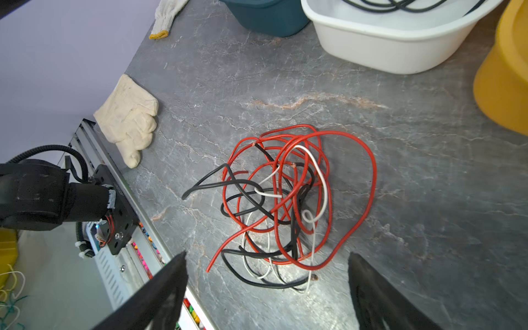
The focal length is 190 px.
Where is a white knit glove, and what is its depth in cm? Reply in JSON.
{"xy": [123, 117], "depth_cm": 41.3}
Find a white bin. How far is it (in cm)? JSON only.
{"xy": [402, 43], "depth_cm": 15.0}
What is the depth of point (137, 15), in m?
0.492
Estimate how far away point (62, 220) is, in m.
0.283
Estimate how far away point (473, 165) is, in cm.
15.5
